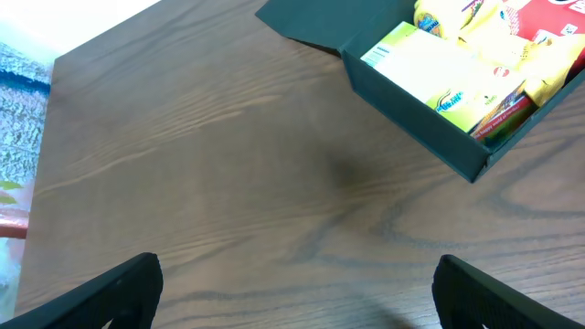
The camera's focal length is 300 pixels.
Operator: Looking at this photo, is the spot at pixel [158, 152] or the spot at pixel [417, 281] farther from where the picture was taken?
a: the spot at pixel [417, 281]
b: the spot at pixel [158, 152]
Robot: b
